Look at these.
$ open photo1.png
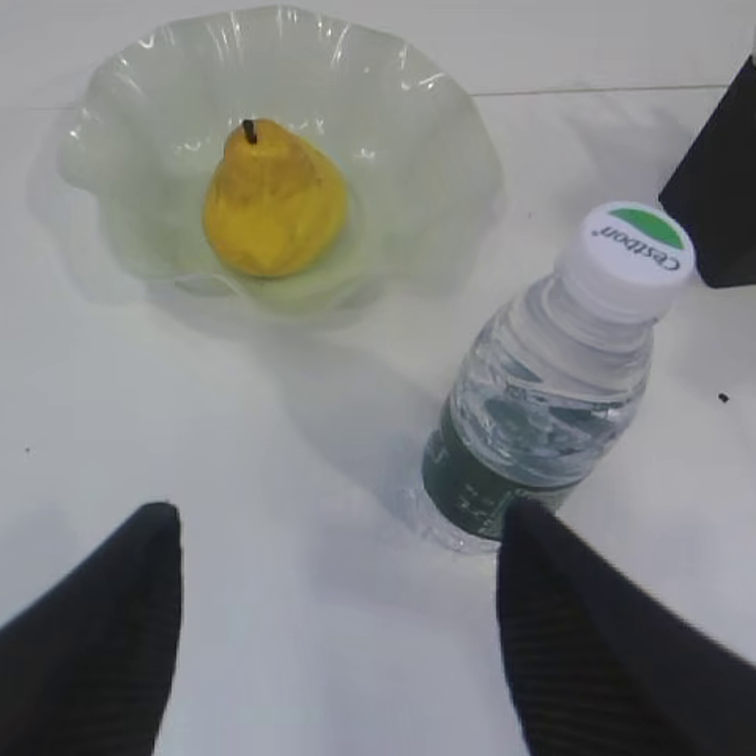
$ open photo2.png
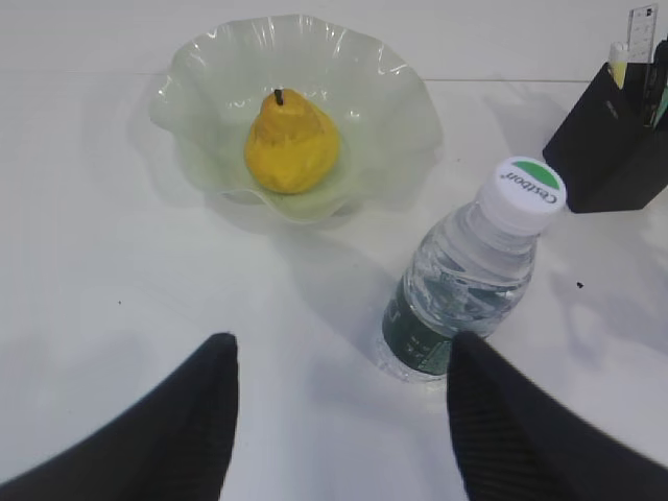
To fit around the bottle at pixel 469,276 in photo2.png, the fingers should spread 56 mm.
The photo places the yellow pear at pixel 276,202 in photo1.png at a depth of 361 mm.
